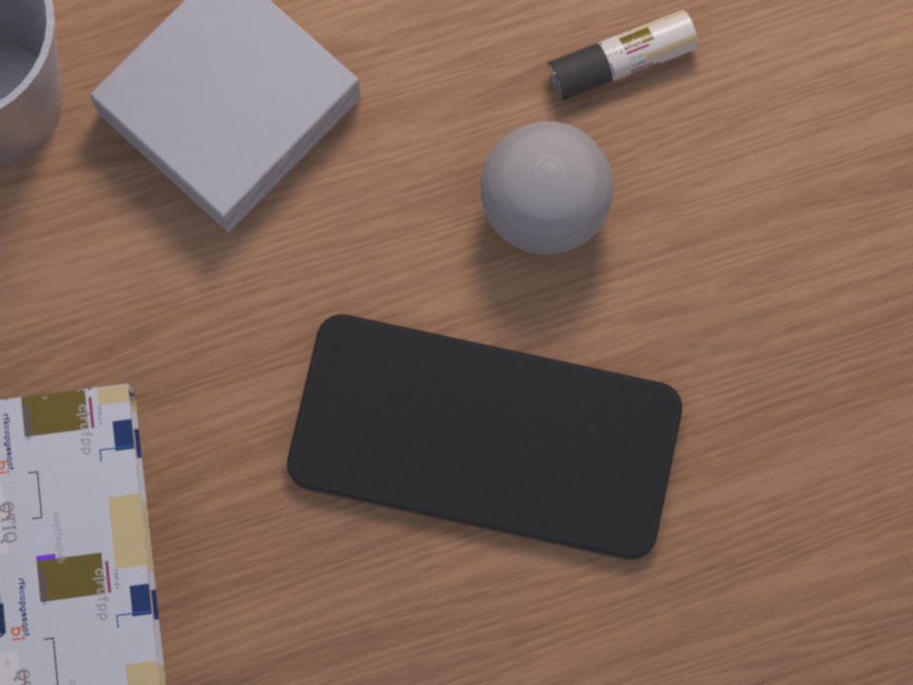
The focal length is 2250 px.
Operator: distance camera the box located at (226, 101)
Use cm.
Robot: Roughly 96.6 centimeters
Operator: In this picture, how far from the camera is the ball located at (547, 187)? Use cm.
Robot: Roughly 93.0 centimeters
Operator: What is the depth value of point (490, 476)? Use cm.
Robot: Roughly 95.2 centimeters
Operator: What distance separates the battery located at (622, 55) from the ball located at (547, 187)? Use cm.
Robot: Roughly 8.8 centimeters
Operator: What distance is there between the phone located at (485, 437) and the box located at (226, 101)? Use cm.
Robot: Roughly 18.2 centimeters
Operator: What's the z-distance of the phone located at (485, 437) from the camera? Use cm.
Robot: Roughly 95.6 centimeters
